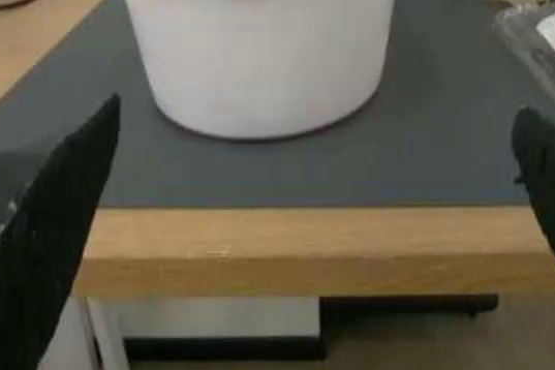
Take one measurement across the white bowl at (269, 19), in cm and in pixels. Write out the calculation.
Actual span ≈ 17.9 cm
Edges: (133, 30), (392, 10)
Span in the image = √((392 − 133)² + (30 − 10)²) = 260 px
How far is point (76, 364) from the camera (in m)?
1.15
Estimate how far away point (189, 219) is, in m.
0.30
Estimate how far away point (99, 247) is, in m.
0.29
